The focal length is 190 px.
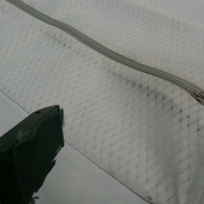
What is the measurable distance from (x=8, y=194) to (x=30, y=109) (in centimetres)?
11.2

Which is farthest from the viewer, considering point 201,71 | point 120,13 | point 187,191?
point 120,13

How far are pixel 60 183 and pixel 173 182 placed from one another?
0.080 m

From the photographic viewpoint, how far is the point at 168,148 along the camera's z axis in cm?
13.3

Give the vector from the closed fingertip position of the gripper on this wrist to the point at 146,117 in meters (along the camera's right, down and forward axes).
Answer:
(0.010, 0.007, 0.041)

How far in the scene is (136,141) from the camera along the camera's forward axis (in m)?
0.142

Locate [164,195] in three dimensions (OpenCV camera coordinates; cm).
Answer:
(4.2, 6.4, 12.0)

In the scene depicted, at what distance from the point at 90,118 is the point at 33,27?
0.140 m

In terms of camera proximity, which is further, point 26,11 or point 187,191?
point 26,11

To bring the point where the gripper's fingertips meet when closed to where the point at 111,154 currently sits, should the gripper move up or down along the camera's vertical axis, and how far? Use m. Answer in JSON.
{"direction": "down", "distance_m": 0.033}

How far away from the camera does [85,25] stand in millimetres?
219

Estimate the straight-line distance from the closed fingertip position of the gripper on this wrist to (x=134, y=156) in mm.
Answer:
44

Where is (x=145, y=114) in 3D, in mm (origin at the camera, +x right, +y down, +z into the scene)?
(37, 10, 152)

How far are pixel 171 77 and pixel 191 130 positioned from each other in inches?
1.97

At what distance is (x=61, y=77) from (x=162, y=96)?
9.7 cm

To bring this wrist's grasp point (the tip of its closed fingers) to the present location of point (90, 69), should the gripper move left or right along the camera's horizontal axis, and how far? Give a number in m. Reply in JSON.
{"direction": "left", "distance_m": 0.038}

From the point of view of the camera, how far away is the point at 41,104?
0.174 meters

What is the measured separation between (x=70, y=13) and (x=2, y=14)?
0.083 m

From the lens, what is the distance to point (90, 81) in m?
0.178

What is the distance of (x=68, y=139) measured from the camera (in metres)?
0.153

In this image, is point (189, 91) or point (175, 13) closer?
point (189, 91)

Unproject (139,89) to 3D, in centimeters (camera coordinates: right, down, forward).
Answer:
(3.4, -1.1, 16.1)

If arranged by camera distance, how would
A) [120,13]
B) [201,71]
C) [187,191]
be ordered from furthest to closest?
[120,13] > [201,71] > [187,191]

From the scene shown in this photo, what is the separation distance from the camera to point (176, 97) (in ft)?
0.481

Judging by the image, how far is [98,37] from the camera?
205mm

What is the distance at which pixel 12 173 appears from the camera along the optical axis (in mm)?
66

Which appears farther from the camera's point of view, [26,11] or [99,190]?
[26,11]
